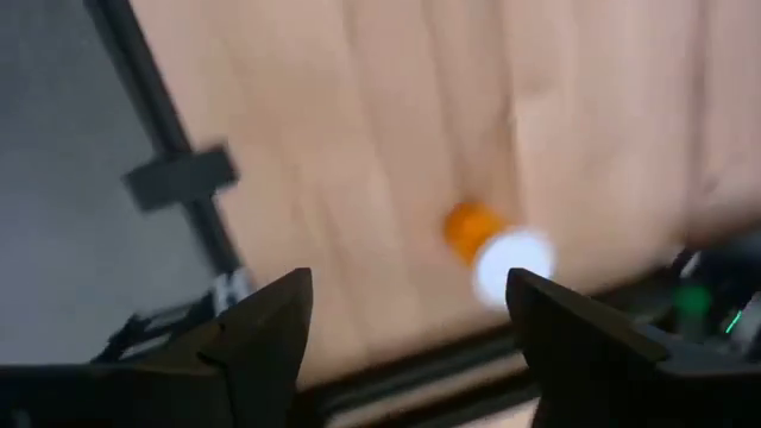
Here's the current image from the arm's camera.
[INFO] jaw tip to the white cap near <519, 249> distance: 117 millimeters.
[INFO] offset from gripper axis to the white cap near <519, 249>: 65 millimeters right, then 33 millimeters down.
